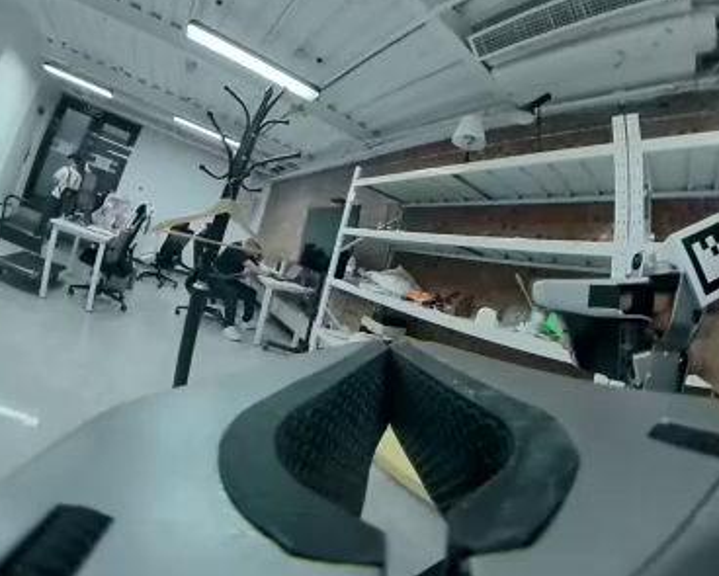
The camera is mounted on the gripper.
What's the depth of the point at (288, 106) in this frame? Close to 3.22 m.
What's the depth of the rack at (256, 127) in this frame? 0.93 m or so.
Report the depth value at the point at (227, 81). I'd estimate 2.85 m.
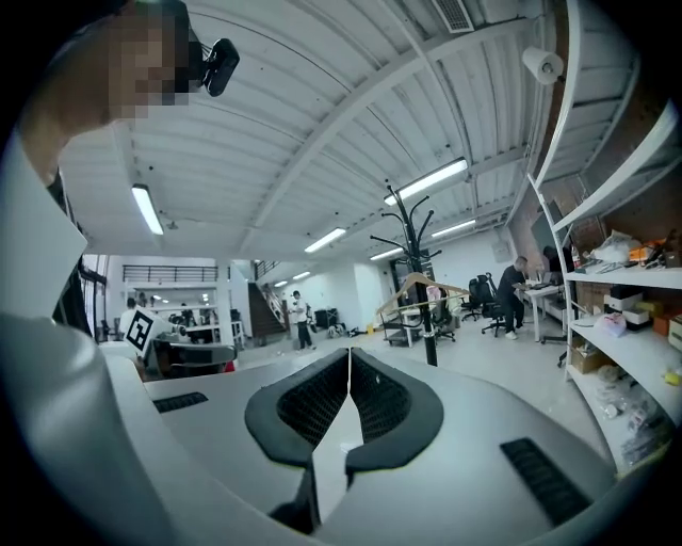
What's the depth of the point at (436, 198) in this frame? Close to 2.94 m.
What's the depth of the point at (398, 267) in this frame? 5.20 m or so.
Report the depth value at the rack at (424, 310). I'd estimate 0.71 m.
